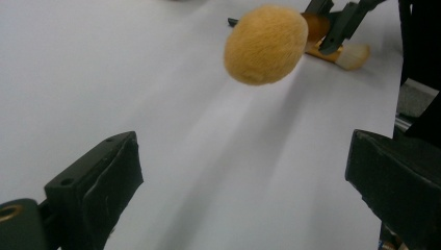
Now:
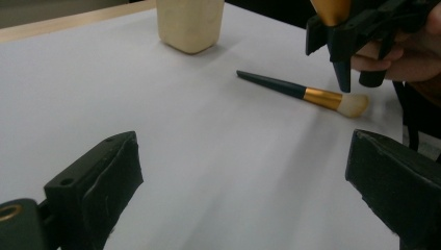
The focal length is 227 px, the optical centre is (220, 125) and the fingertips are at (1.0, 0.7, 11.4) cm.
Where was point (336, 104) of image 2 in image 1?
[335, 56]
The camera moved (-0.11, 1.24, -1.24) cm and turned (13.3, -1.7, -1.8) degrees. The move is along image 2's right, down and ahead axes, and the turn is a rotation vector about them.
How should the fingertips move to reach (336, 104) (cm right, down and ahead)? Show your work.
Same point in image 1: (335, 56)
Lens distortion: small, but the parallax is too slight for a reliable depth
Depth ~ 29.4 cm
Right of the camera = (x - centre x) * depth / focal length = (336 - 220) * 29.4 / 227 = 15.0 cm
Down from the camera = (y - centre y) * depth / focal length = (104 - 125) * 29.4 / 227 = -2.7 cm
Offset = (right, down, depth) - fingertips = (15.0, -2.7, 29.4) - (1.0, 0.7, 11.4) = (14.0, -3.4, 18.0) cm
Between the fingers? no
